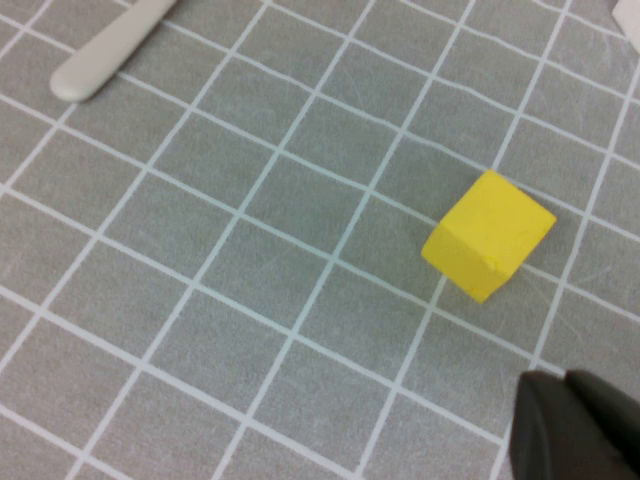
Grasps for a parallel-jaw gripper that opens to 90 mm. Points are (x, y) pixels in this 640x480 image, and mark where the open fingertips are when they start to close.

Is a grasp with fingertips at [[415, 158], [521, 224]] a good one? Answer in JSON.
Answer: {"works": false, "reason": "finger_hits_object"}

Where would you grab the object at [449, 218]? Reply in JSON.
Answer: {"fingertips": [[425, 209], [530, 289]]}

